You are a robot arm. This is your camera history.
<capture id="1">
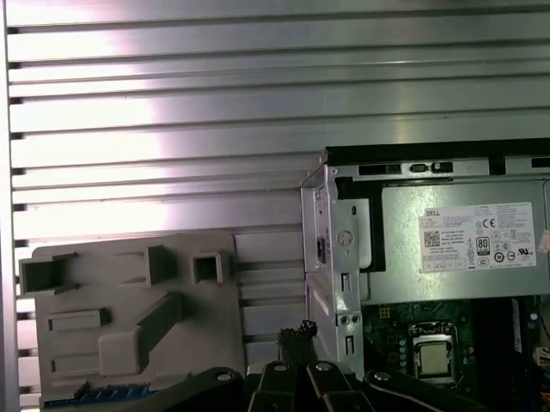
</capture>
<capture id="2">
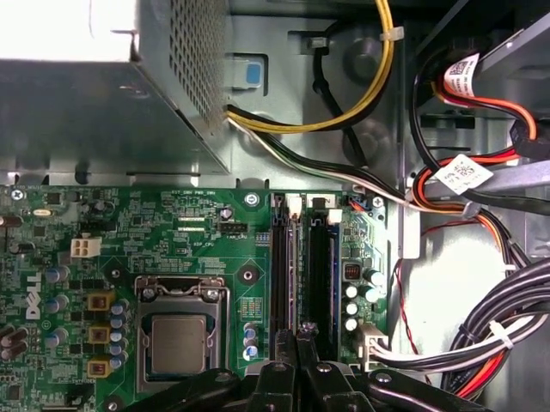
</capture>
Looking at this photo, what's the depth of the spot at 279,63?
20.9 cm
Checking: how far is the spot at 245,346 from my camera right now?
19.4 cm
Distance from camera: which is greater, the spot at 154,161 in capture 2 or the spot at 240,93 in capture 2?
the spot at 240,93 in capture 2
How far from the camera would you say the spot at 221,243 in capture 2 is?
19.6 cm
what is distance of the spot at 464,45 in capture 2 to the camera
13.7 cm
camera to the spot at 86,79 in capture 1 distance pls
37.9 cm
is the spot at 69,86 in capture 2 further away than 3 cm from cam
yes
